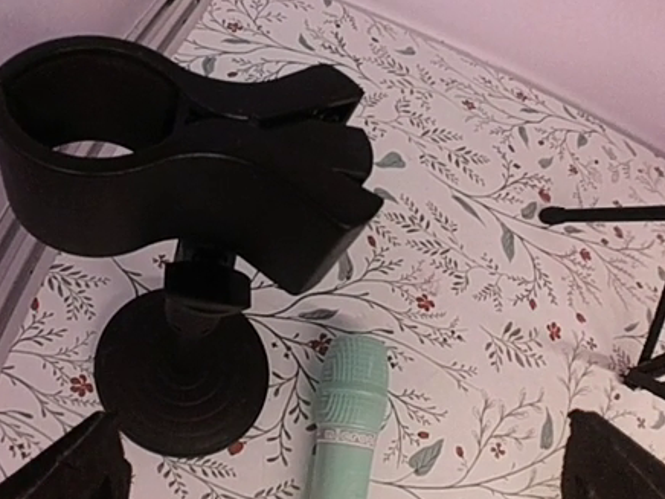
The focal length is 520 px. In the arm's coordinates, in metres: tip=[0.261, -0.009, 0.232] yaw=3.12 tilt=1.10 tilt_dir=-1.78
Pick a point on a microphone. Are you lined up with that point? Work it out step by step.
Microphone: at (353, 391)
Going straight down, the gripper lands at: (215, 483)
Gap right in the picture: about 0.073 m
Gap up in the picture: about 0.058 m
Picture right, in the arm's axes = (cos(yaw), sin(yaw)) = (cos(3.12), sin(3.12)) = (-1.000, 0.022)
Picture up, in the arm's axes = (-sin(yaw), cos(yaw)) = (-0.022, -1.000)
Move = gap right * picture right + gap up * picture up = 0.073 * (-1.000, 0.022) + 0.058 * (-0.022, -1.000) = (-0.074, -0.056) m
Goal = tip + move = (0.261, -0.009) + (-0.074, -0.056) = (0.187, -0.065) m
Length of the move = sqrt((-0.074)^2 + (-0.056)^2) = 0.093 m
Lined up (within 0.02 m)? 0.093 >= 0.02, so no
